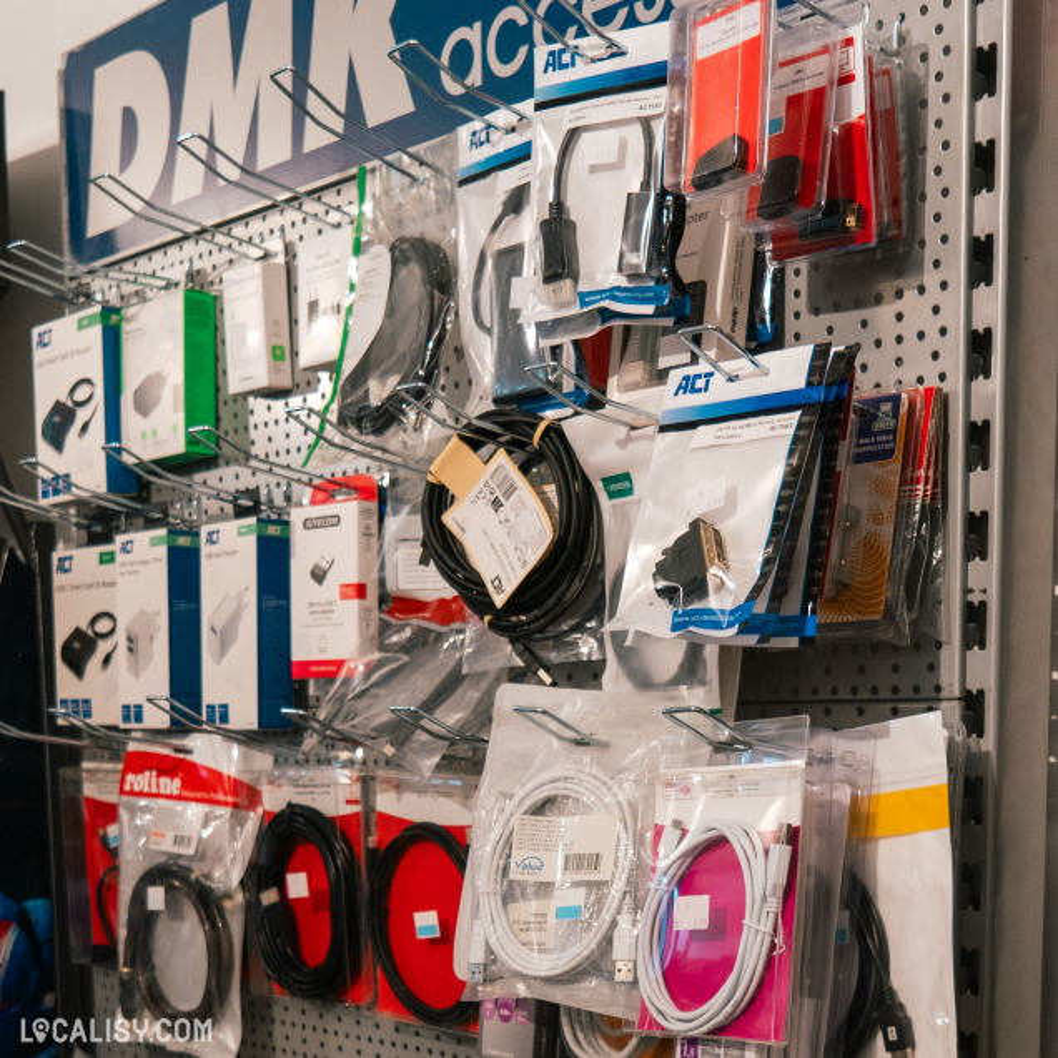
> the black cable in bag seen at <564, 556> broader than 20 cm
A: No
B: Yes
A
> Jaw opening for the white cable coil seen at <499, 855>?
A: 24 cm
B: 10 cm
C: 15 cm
B
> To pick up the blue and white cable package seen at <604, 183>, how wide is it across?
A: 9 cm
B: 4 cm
A
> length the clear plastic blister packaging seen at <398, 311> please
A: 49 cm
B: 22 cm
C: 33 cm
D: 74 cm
B
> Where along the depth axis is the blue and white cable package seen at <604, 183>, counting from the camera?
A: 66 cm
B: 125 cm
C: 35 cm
B
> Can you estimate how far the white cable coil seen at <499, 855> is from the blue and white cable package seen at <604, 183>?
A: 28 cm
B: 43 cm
B
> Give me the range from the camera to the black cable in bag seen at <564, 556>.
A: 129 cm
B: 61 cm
A
